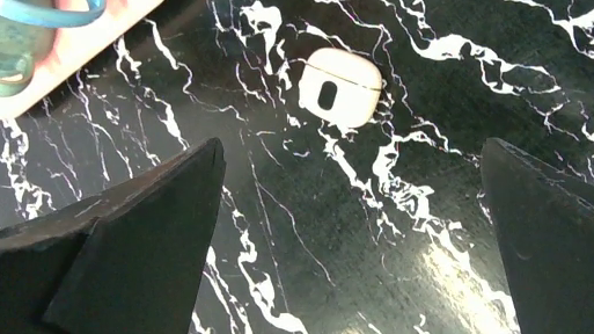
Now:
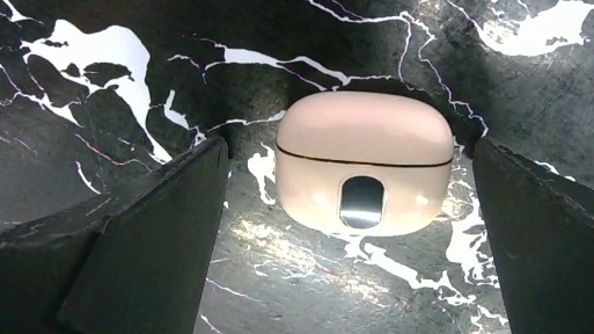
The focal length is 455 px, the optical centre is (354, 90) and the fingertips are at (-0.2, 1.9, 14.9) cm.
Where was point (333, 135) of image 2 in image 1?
[327, 61]
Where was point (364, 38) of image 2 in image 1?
[362, 33]
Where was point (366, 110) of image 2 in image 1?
[346, 57]
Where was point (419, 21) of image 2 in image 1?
[387, 30]
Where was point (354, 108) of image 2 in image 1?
[343, 55]
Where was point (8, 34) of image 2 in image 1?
[239, 2]
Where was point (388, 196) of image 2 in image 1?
[338, 94]
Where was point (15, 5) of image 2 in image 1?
out of view
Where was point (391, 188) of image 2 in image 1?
[340, 90]
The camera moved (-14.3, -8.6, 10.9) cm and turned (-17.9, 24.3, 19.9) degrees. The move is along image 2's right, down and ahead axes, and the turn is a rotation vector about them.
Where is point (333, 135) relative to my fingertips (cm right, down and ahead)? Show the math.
In image 1: (327, 61)
Lens distortion: small
With the camera's turn undone = (327, 61) rotated by (17.9, -24.3, -19.9) degrees = (68, -51)
Parallax in x = 68 - 333 = -265 px
Pixels from centre = 68 - 354 = -286 px
Depth = (focal length · move right - pixels from centre · move ahead) / parallax = (455 · (-14.3) - (-286) · 10.9) / (-265) = (-6506.5 - (-3117.4)) / (-265) = -3389.1 / (-265) = 12.8 cm
Right of the camera = (x - centre x) · depth / focal length = (333 - 354) · 12.8 / 455 = -0.6 cm
Down from the camera = (y - centre y) · depth / focal length = (135 - 90) · 12.8 / 455 = 1.3 cm
Offset = (right, down, depth) - fingertips = (-0.6, 1.3, 12.8) - (-0.2, 1.9, 14.9) = (-0.4, -0.6, -2.1) cm
Would the fingertips close on that exact spot? no
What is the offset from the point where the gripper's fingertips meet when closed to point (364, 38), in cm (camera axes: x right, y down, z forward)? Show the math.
In image 1: (362, 33)
Lens distortion: small
With the camera's turn undone = (362, 33) rotated by (17.9, -24.3, -19.9) degrees = (97, -97)
Parallax in x = 97 - 364 = -267 px
Pixels from centre = 97 - 354 = -257 px
Depth = (focal length · move right - pixels from centre · move ahead) / parallax = (455 · (-14.3) - (-257) · 10.9) / (-267) = (-6506.5 - (-2801.3)) / (-267) = -3705.2 / (-267) = 13.9 cm
Right of the camera = (x - centre x) · depth / focal length = (364 - 354) · 13.9 / 455 = 0.3 cm
Down from the camera = (y - centre y) · depth / focal length = (38 - 90) · 13.9 / 455 = -1.6 cm
Offset = (right, down, depth) - fingertips = (0.3, -1.6, 13.9) - (-0.2, 1.9, 14.9) = (0.5, -3.5, -1.0) cm
Would the fingertips close on that exact spot? no
